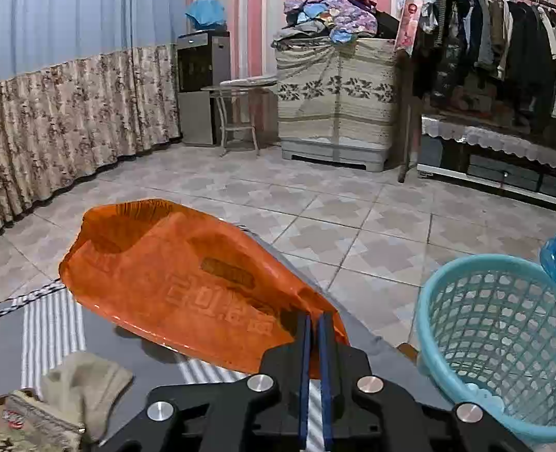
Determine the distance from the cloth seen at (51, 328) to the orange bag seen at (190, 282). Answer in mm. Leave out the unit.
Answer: 281
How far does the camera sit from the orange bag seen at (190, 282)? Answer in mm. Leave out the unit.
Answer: 131
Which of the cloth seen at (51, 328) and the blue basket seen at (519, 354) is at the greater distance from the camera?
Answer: blue basket
